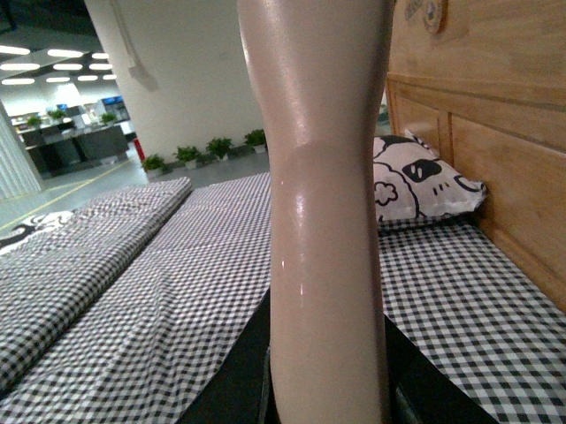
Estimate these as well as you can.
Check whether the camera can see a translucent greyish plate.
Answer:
no
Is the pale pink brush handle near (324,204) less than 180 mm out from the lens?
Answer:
yes
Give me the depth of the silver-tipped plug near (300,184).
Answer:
no silver-tipped plug in view
